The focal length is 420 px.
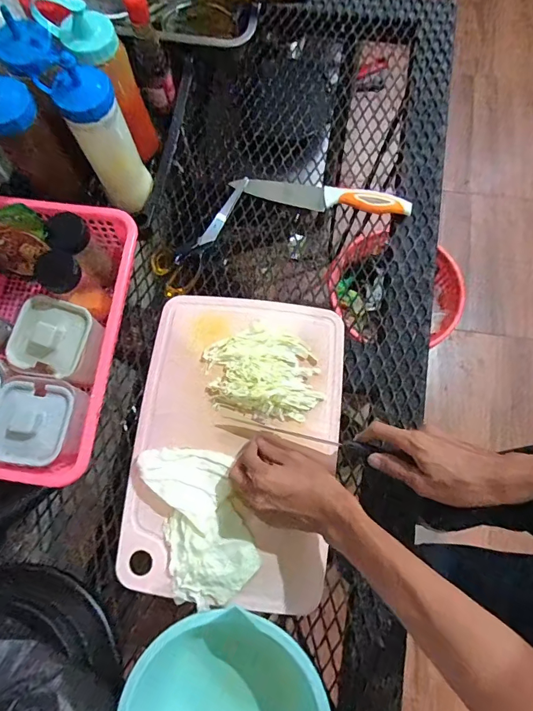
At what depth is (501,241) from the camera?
1485 mm

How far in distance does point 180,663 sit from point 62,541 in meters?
0.189

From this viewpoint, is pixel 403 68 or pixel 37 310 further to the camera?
pixel 403 68

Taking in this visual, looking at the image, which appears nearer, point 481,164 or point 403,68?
point 403,68

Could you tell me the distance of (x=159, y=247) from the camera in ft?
1.878

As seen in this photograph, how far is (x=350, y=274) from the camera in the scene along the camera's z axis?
56.3 centimetres

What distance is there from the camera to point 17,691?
34.9cm

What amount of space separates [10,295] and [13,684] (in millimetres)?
428

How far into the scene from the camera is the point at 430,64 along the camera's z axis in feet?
2.114

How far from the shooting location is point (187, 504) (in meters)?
0.476

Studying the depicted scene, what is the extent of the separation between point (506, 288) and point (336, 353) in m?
1.206

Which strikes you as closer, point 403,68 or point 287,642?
point 287,642

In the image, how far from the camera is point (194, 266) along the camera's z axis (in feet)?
1.852

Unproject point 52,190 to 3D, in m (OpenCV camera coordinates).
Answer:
(-0.278, -0.215, 0.552)

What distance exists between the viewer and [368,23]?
2.184 ft

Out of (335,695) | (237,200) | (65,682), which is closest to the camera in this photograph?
(65,682)

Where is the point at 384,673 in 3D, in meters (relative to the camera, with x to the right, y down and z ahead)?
(0.122, 0.330, 0.441)

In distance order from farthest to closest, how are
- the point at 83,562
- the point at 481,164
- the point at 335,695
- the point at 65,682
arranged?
the point at 481,164 > the point at 83,562 > the point at 335,695 > the point at 65,682

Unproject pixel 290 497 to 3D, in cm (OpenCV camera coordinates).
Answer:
(2.4, 14.0, 41.8)

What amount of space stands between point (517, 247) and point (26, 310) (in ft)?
5.134

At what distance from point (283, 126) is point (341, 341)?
346mm

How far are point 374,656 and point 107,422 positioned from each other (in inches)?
15.69

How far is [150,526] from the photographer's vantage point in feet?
1.615
